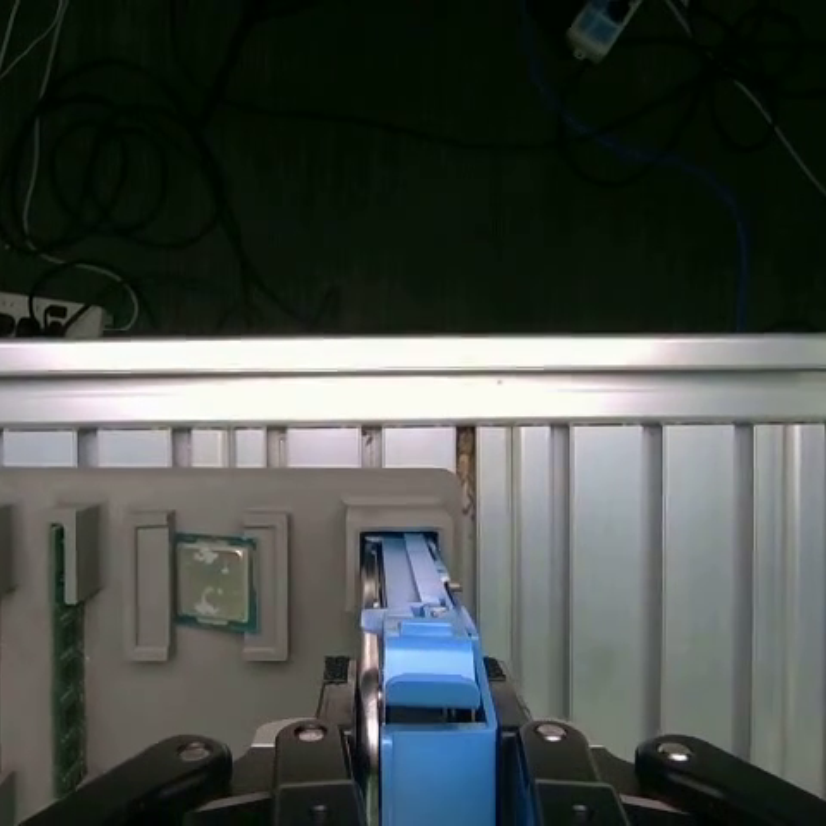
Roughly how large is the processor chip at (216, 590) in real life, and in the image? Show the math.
True span ≈ 3.6 cm
Edge pixels: (216, 536), (216, 627)
Span in the image = 627 - 536 = 91 px
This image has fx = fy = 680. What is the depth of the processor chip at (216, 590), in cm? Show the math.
Depth = focal length · true span / span in the image = 680 · 3.6 / 91 = 26.9 cm
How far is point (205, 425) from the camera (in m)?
0.287
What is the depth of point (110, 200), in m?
1.118
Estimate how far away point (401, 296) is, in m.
1.121
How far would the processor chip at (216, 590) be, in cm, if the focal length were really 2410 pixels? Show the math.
Depth = focal length · true span / span in the image = 2410 · 3.6 / 91 = 95.3 cm
